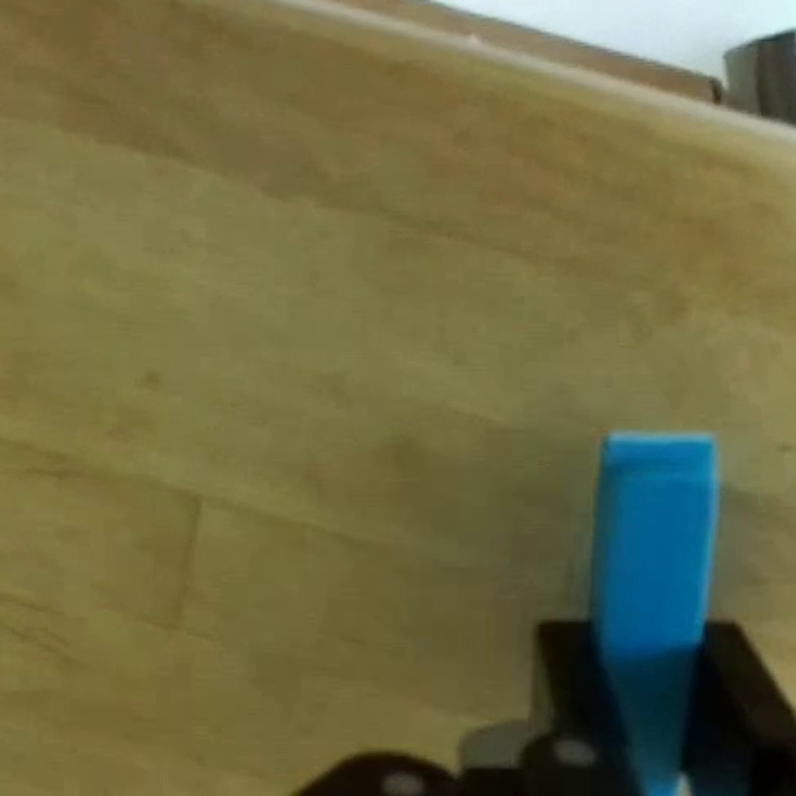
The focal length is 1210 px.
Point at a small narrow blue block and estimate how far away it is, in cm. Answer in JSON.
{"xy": [653, 548], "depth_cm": 15.1}
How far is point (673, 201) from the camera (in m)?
0.154
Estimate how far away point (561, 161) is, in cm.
15.4
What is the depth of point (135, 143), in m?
0.161
